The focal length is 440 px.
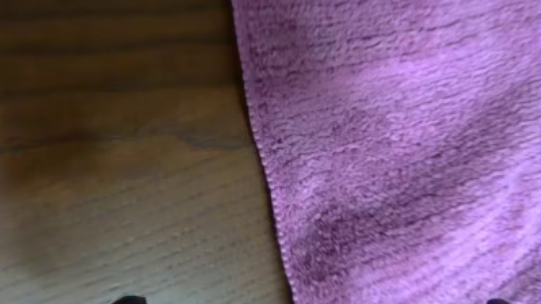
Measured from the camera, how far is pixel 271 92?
153mm

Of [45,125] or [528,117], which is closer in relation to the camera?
[45,125]

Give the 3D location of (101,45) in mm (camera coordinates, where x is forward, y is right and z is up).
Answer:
(136, -50, 31)

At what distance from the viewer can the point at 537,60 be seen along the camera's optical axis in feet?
0.63

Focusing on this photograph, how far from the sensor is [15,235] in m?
0.13

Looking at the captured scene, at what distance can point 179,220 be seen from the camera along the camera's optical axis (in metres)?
0.15

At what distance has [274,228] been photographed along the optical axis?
0.16 m

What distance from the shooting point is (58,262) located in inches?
5.36

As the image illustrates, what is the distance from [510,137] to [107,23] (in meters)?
0.17

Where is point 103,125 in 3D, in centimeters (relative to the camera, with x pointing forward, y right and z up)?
(13.8, -5.0, 0.8)

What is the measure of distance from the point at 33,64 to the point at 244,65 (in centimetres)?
6.1

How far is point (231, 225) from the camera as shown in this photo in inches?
6.07

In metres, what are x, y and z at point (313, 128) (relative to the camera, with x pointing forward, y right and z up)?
(0.160, 0.016, 0.009)

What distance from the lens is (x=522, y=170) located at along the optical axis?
190 millimetres

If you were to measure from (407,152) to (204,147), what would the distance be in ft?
0.26

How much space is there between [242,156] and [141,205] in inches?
1.42

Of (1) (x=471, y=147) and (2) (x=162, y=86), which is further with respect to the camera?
(1) (x=471, y=147)

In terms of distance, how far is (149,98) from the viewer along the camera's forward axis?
14.2 cm

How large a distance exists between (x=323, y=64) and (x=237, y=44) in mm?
31

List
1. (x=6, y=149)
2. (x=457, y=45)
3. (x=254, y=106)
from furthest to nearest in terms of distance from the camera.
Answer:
(x=457, y=45), (x=254, y=106), (x=6, y=149)

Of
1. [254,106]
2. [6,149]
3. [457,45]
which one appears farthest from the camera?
[457,45]

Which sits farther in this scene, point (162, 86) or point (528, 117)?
point (528, 117)

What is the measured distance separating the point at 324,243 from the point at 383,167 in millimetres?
38
